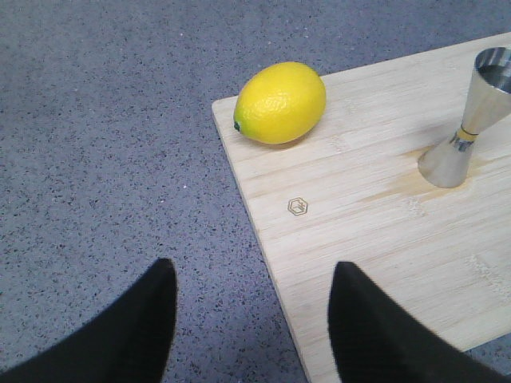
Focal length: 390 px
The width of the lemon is 7.9 cm.
